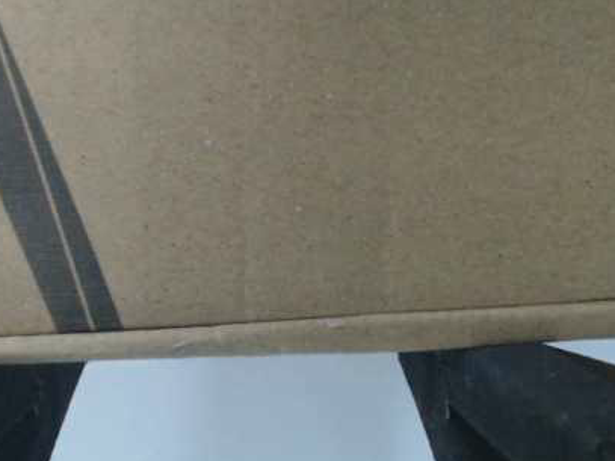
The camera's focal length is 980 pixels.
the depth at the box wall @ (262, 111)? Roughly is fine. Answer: 0.11 meters
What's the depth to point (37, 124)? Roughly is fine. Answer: 0.11 meters
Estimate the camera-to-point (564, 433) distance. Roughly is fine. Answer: 0.10 meters
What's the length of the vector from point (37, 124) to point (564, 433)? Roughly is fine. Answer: 0.06 meters
